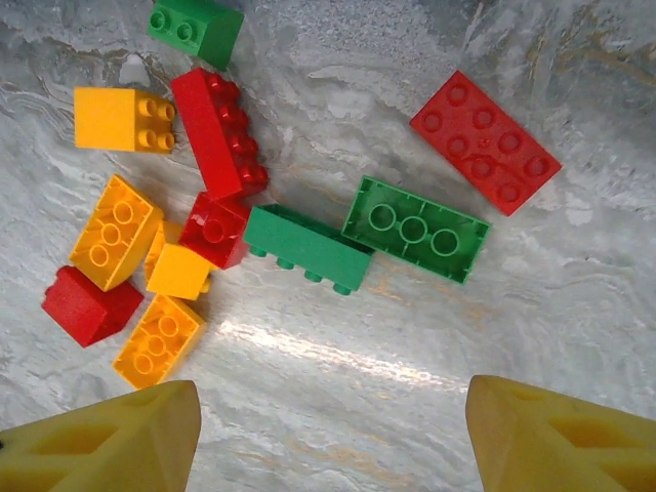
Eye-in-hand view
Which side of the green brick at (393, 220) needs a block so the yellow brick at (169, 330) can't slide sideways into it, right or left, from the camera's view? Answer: left
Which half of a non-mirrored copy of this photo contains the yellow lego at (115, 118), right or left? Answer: left
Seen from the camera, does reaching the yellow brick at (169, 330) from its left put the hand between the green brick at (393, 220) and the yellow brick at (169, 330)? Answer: no
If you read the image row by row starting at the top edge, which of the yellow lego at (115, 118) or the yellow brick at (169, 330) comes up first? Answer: the yellow lego
